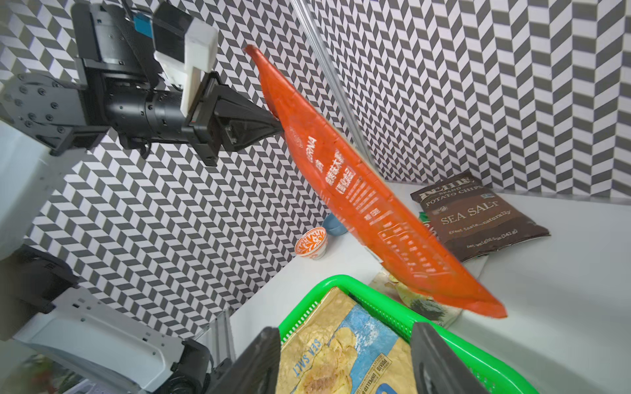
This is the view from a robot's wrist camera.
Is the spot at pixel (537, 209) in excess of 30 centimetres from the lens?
Yes.

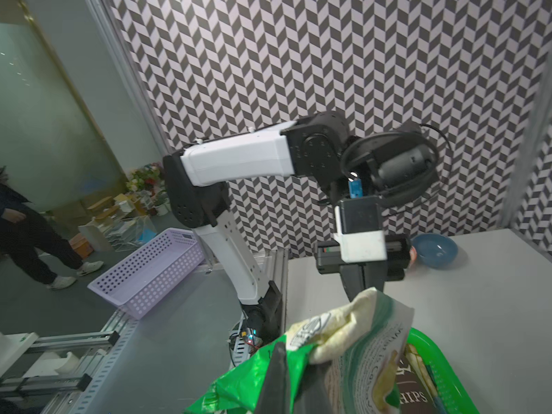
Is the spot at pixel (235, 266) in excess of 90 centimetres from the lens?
No.

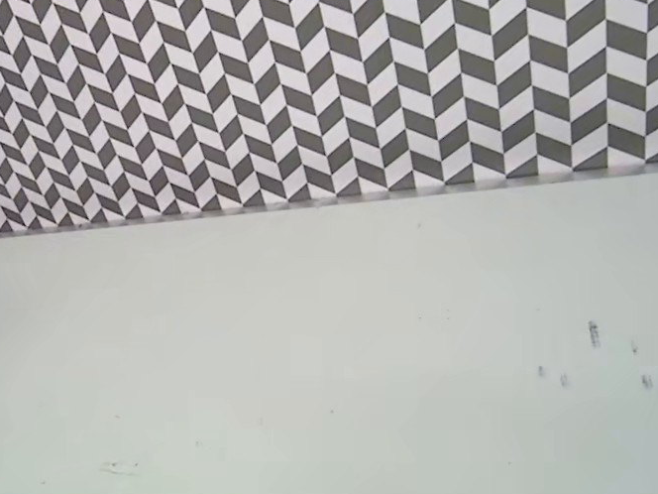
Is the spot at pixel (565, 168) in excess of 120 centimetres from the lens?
No.

